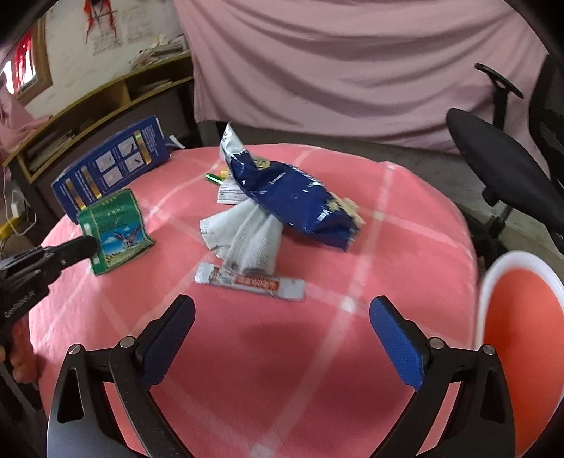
**Question:** Now determine: the sachet at column 250, row 280 or the spot at column 196, row 62, which is farther from the camera? Answer in a sentence.
**Answer:** From the camera's viewpoint, the farther of the sachet at column 250, row 280 and the spot at column 196, row 62 is the spot at column 196, row 62.

**Question:** Q: distance between the sachet at column 250, row 280 and the spot at column 105, row 219? Answer in a sentence.
**Answer:** The direct distance between the sachet at column 250, row 280 and the spot at column 105, row 219 works out to 0.141 m.

**Question:** Which one is more in the foreground, the spot at column 184, row 171 or the spot at column 105, row 219? Answer in a sentence.
**Answer:** Comparing the spot at column 184, row 171 and the spot at column 105, row 219, the smaller distance from the camera belongs to the spot at column 105, row 219.

**Question:** how far between the spot at column 223, row 221 and the spot at column 184, row 171
Answer in a sentence.
**Answer:** The spot at column 184, row 171 lies at a distance from the spot at column 223, row 221 of about 0.152 m.

**Question:** Please report the distance between the lens and the spot at column 168, row 82. Answer in a sentence.
**Answer:** In this image, the depth of the spot at column 168, row 82 is roughly 0.762 m.

